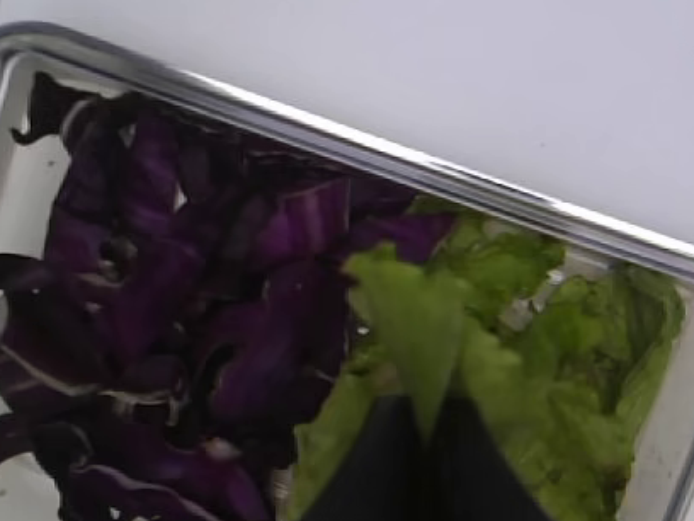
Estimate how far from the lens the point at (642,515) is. About 23.7 centimetres
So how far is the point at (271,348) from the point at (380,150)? About 6.1 centimetres
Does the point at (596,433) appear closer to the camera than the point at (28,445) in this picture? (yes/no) Yes
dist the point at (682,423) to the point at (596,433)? About 3.3 centimetres
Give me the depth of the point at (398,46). About 23.6 centimetres
